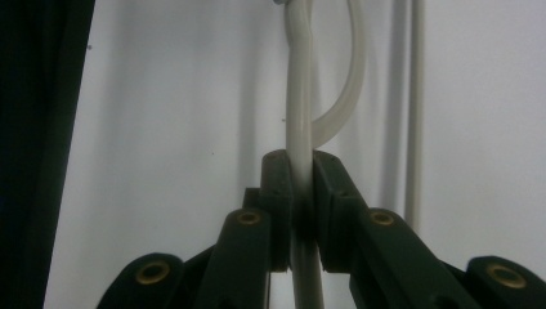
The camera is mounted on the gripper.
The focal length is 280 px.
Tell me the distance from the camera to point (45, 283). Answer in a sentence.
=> That's 15.2 cm.
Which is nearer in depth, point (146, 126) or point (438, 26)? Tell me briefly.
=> Looks like point (146, 126).
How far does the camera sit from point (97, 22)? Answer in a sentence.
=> It's roughly 19.2 cm from the lens.
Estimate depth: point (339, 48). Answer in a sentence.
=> That's 19.3 cm.
